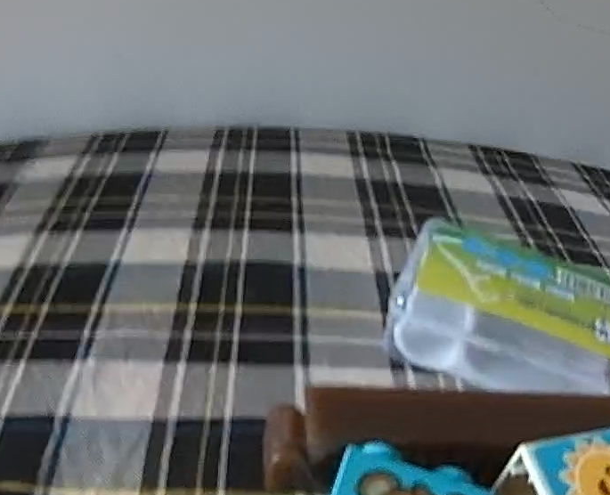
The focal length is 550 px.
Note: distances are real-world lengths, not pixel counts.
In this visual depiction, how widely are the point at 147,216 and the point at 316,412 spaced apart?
137 mm

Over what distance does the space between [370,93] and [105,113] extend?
5.74 inches

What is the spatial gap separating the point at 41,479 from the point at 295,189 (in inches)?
6.43

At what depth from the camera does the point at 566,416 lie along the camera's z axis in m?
0.117

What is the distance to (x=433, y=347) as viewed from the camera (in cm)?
15.5

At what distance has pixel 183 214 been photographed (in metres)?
0.224

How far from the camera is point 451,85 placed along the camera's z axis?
0.960ft

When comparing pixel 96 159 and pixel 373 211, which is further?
pixel 96 159

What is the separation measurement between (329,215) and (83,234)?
10.2 centimetres

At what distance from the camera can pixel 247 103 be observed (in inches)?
11.64

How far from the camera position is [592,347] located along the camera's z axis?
14.2 cm

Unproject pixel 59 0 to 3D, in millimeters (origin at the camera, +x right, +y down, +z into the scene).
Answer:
(-128, -142, 253)

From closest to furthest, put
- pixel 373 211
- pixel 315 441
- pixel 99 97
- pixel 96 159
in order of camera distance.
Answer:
pixel 315 441
pixel 373 211
pixel 96 159
pixel 99 97

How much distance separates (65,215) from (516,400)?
0.626 ft

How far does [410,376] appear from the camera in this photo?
16.0 cm

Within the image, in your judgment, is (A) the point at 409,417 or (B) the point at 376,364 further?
(B) the point at 376,364

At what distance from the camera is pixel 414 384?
158 millimetres

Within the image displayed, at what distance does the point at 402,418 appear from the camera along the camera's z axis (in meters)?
0.114

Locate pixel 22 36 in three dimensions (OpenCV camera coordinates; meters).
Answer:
(-0.152, -0.128, 0.261)

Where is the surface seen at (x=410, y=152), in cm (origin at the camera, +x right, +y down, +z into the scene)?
(5.6, -5.3, 28.8)

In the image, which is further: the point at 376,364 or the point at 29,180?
the point at 29,180

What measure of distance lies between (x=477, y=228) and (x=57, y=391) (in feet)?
0.591

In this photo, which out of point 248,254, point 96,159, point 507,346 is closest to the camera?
point 507,346
